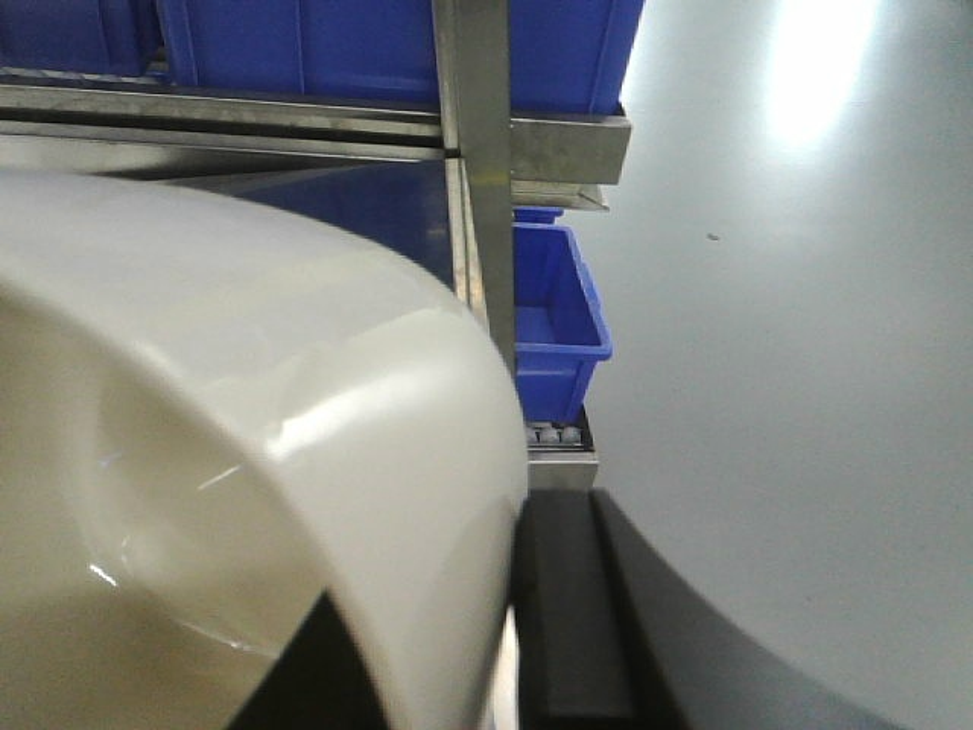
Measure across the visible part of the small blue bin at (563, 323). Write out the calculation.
Real size: about 37.0 cm
Edges: (561, 226), (567, 423)
Size in the image = sqrt((567 - 561)^2 + (423 - 226)^2) = 197 px
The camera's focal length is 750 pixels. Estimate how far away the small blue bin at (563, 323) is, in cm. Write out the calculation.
Depth = focal length * real size / size in the image = 750 * 37.0 / 197 = 140.9 cm
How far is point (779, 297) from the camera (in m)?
1.790
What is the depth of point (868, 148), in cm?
245.9
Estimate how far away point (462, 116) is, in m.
0.667
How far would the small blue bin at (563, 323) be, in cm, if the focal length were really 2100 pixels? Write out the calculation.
Depth = focal length * real size / size in the image = 2100 * 37.0 / 197 = 394.4 cm
